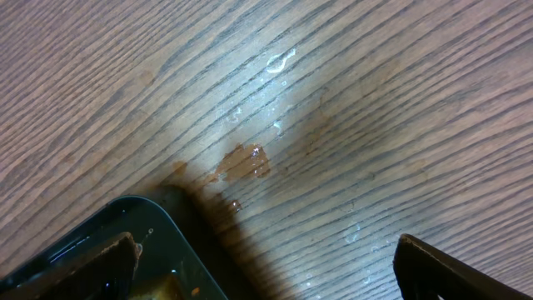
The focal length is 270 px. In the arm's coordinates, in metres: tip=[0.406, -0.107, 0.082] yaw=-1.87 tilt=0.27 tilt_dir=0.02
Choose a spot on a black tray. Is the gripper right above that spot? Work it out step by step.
Black tray: at (167, 251)
Going straight down, the gripper lands at: (276, 178)
Error right in the image: about -0.078 m
Error up in the image: about -0.056 m
Image right, in the arm's axes = (cos(yaw), sin(yaw)) = (cos(-1.87), sin(-1.87)) = (-0.295, -0.956)
Image up, in the arm's axes = (-sin(yaw), cos(yaw)) = (0.956, -0.295)
Move = error right * image right + error up * image up = -0.078 * (-0.295, -0.956) + (-0.056) * (0.956, -0.295) = (-0.031, 0.091) m
New position = tip + move = (0.406, -0.107) + (-0.031, 0.091) = (0.375, -0.016) m
Distance to move = sqrt((-0.031)^2 + 0.091^2) = 0.096 m
Lined up (within 0.02 m)? 0.096 >= 0.02, so no
